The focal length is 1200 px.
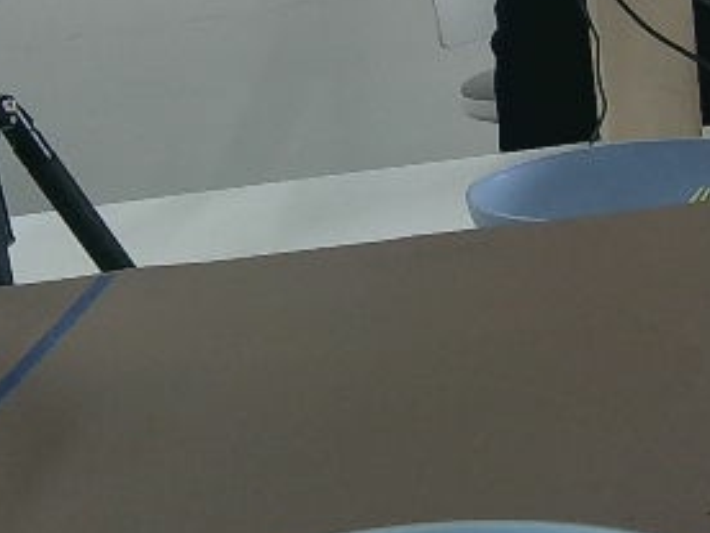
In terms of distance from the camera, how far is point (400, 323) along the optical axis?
0.504 metres

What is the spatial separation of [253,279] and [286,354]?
115 mm

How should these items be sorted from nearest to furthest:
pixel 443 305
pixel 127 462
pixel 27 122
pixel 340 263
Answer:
pixel 127 462, pixel 443 305, pixel 340 263, pixel 27 122

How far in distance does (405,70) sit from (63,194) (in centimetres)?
166.4

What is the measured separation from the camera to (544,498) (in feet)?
1.126

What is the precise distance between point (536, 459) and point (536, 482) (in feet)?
0.050

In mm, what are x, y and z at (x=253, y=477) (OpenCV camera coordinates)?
(-32, 67, 385)

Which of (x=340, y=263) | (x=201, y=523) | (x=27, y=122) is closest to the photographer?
(x=201, y=523)

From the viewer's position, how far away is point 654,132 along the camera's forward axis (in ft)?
3.895

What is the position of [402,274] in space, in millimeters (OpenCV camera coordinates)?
(23, 4, 572)

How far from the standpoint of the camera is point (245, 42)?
2.443 metres

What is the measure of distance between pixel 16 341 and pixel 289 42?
1.947 m

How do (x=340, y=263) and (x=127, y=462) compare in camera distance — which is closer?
(x=127, y=462)

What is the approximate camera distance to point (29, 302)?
24.28 inches

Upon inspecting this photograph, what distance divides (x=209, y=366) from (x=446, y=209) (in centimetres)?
63.9

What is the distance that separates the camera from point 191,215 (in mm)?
1229

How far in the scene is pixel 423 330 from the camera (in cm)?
49.3

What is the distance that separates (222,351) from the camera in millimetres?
505

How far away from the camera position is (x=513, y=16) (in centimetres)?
154.9

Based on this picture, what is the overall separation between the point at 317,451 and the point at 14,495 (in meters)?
0.101

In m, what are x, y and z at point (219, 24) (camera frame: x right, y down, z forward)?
(-0.275, -0.494, 2.434)

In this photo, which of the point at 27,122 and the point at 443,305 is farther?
the point at 27,122

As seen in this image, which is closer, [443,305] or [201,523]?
[201,523]
